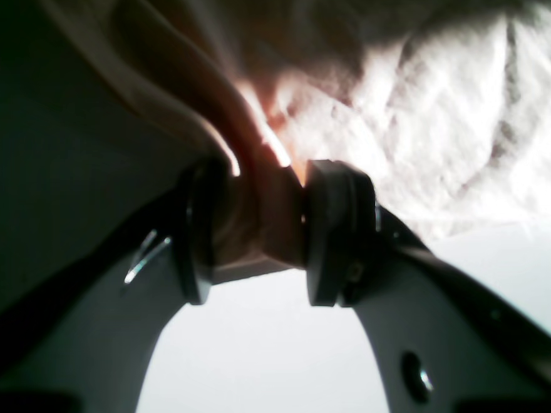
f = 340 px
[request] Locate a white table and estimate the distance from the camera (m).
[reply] x=517, y=278, 0.150 m
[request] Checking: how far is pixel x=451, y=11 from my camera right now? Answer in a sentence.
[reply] The distance from the camera to pixel x=451, y=11 is 0.160 m.
